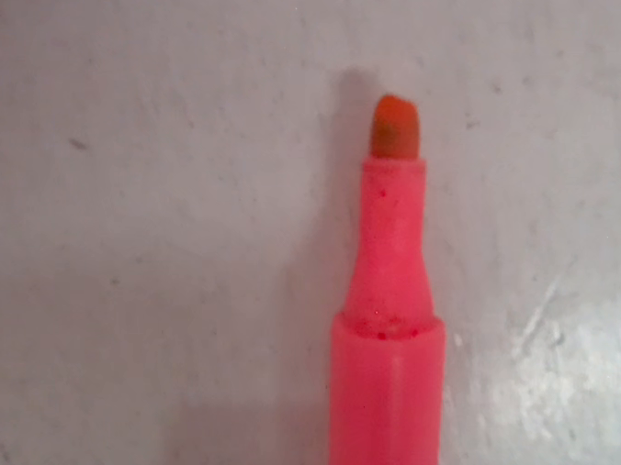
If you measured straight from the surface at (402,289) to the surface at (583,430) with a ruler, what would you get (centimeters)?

3.7 cm

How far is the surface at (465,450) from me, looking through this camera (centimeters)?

8.9 cm from the camera.

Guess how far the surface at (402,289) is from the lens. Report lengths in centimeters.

Roughly 7.7 cm.

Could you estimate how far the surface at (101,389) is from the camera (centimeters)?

The camera is 8.9 cm from the surface at (101,389).

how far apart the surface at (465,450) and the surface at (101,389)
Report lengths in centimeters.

About 5.4 cm, straight-line.

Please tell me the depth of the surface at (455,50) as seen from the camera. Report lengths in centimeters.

7.9 cm, roughly.

